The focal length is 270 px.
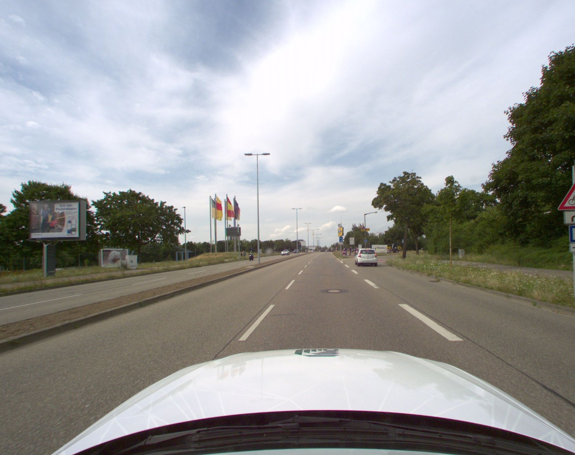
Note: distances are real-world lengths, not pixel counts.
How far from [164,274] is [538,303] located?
24272 mm

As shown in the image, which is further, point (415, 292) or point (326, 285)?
point (326, 285)

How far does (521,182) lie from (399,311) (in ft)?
47.7

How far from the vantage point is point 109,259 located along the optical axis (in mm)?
77931

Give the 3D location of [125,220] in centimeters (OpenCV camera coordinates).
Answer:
(-2436, -82, 4375)

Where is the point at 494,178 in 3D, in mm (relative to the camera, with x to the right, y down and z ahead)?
(12430, -2917, 15198)

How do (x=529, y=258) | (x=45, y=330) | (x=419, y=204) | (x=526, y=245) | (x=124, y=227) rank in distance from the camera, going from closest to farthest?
1. (x=45, y=330)
2. (x=529, y=258)
3. (x=526, y=245)
4. (x=419, y=204)
5. (x=124, y=227)

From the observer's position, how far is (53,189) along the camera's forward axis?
149 feet

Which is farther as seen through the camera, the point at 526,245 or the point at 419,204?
the point at 419,204

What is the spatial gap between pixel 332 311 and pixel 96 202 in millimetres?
49334

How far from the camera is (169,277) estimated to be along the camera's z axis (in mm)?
18913

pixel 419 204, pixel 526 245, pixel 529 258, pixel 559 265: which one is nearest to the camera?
pixel 559 265

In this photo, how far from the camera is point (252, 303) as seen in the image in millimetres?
7596

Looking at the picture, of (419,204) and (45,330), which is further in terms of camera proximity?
(419,204)

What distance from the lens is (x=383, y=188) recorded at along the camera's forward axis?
86.5 ft

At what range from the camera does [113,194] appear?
48553 millimetres

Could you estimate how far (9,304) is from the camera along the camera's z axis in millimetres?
10433

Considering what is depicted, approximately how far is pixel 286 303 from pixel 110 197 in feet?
159

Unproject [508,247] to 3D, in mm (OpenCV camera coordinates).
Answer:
(17357, 1492, 19432)

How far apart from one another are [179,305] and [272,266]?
58.3 feet

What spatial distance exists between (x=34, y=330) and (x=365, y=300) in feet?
23.7

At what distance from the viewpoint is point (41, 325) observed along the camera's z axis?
5.39 meters

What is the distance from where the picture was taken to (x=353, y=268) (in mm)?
20334
